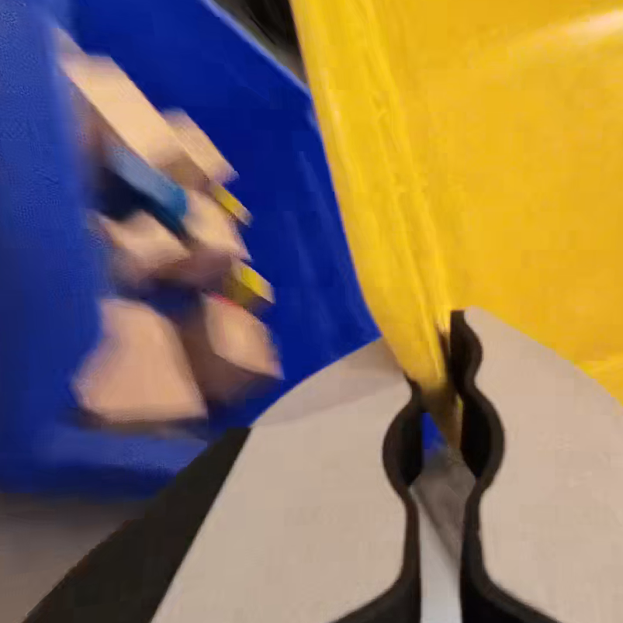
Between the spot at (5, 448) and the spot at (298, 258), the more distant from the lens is the spot at (298, 258).
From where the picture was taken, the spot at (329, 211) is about 44.4 centimetres away.
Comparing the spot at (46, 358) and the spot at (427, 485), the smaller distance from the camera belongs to the spot at (46, 358).
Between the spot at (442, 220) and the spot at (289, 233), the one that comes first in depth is the spot at (442, 220).
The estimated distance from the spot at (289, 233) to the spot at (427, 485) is 23.4 centimetres.
